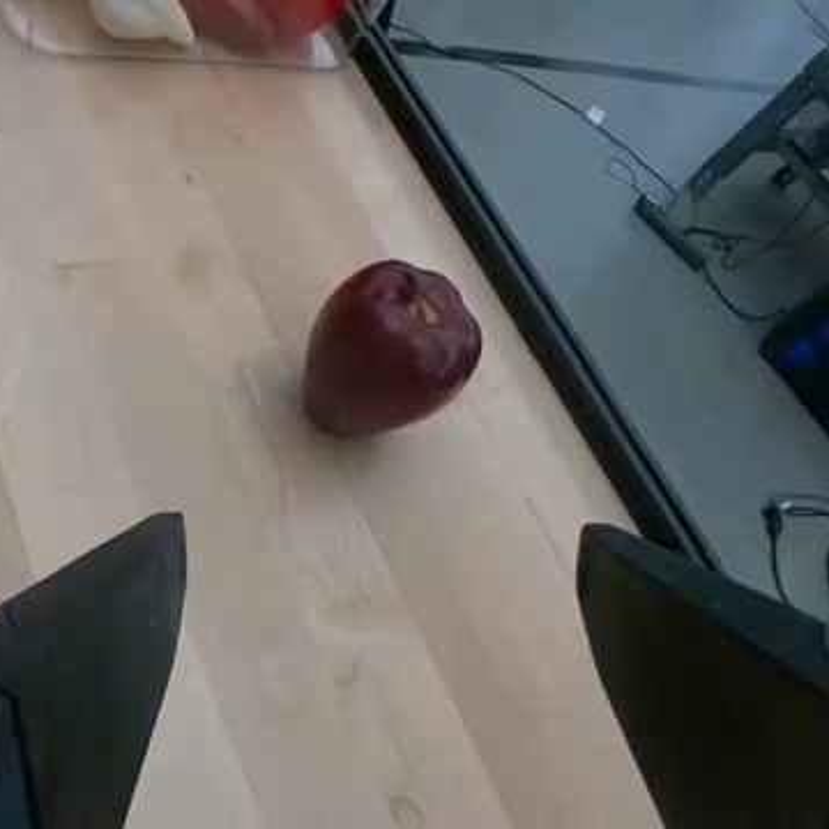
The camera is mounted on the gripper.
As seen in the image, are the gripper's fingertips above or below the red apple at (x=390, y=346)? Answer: In the image, the gripper's fingertips are below the red apple at (x=390, y=346).
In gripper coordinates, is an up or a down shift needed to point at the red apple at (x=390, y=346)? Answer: Move down.
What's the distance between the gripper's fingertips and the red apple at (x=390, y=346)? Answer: I estimate 0.196 m.
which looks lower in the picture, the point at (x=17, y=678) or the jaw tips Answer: In the picture, the point at (x=17, y=678) appears lower than the jaw tips.
